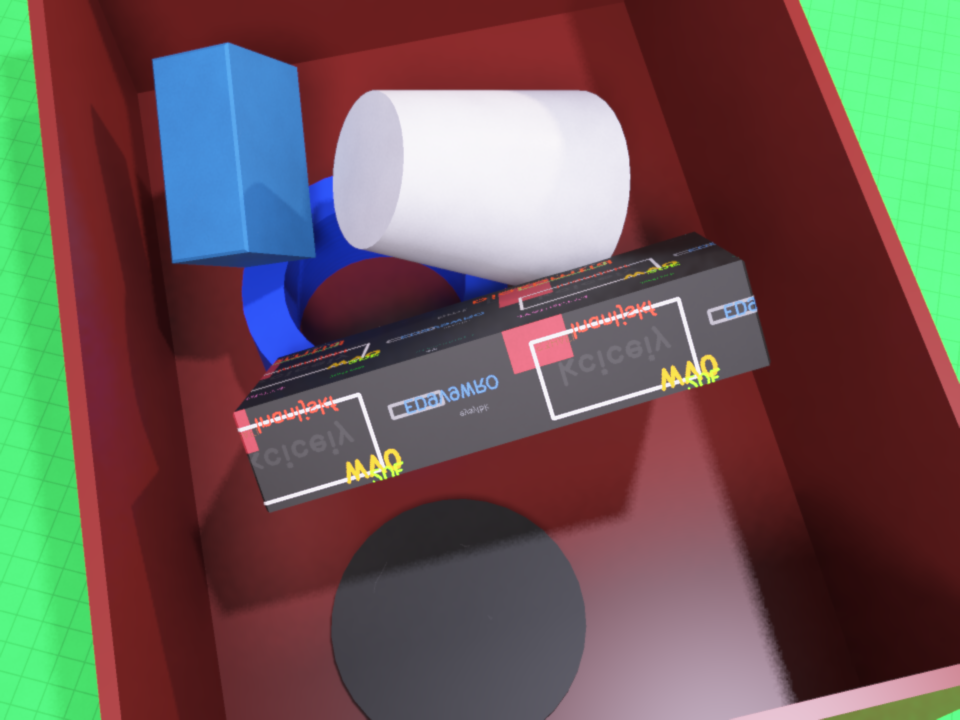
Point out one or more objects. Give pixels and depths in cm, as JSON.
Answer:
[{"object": "box", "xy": [500, 368], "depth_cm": 39.8}, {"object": "coaster", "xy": [458, 617], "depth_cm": 51.1}]

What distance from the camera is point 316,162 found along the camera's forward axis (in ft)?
1.984

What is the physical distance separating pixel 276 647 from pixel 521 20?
13.09 inches

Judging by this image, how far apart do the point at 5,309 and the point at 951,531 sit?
416 mm

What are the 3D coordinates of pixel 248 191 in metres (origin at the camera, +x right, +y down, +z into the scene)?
(-0.087, -0.063, 0.471)

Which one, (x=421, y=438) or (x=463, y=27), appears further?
(x=463, y=27)

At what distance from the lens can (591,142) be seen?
46.6 cm

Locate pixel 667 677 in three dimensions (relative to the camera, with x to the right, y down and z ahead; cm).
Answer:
(7.5, 12.7, 50.4)

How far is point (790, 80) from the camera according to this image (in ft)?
1.452

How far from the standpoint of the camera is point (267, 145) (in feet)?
1.598

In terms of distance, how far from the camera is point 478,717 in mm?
494

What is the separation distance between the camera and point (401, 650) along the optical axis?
1.658 ft

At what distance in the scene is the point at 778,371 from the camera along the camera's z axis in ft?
1.714

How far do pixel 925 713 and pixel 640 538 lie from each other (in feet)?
0.489

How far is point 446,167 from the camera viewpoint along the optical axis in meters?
0.440

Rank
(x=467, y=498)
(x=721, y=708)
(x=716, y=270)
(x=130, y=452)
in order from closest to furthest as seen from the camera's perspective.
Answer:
(x=716, y=270) < (x=130, y=452) < (x=721, y=708) < (x=467, y=498)

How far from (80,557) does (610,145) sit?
0.911ft

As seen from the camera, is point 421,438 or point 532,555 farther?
point 532,555
